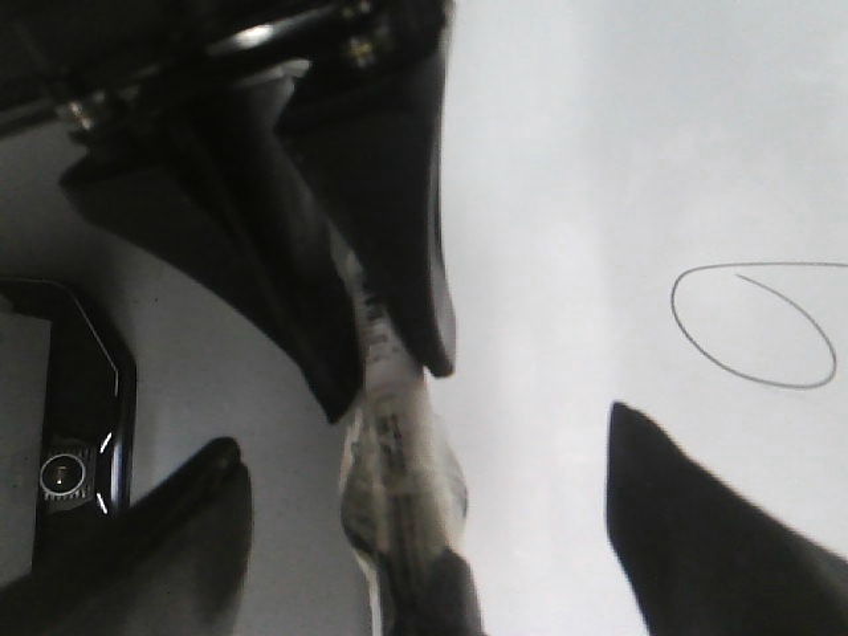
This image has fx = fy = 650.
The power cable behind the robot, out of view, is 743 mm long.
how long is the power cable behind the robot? The power cable is 743 mm long.
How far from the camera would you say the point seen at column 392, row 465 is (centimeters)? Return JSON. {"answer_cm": 13.2}
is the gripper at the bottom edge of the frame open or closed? open, fingers apart
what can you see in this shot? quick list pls Black gripper fingers, a pale printed item that looks wrapped in clear plastic, a white surface with a thin dark looped line, and some black hardware on the left.
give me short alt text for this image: Wrist-cam view of black grippers and a pale wrapped item
